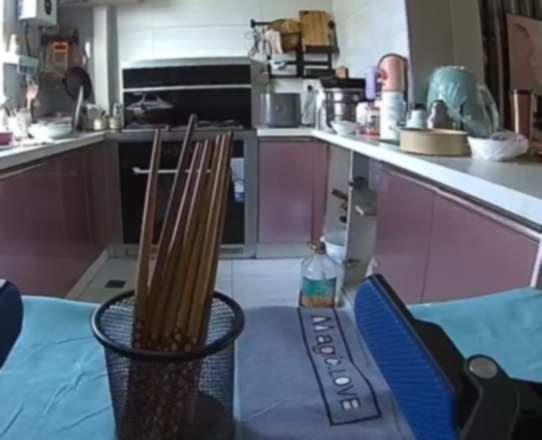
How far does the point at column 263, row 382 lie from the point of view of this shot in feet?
1.0ft
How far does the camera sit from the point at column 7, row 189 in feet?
3.8ft
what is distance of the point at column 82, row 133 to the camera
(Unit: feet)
7.1ft
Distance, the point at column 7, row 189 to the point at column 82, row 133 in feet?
3.6ft
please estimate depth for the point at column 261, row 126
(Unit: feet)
8.6ft
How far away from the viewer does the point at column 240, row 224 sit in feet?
8.3ft
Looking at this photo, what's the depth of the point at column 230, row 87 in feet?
8.9ft
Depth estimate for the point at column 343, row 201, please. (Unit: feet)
6.9ft
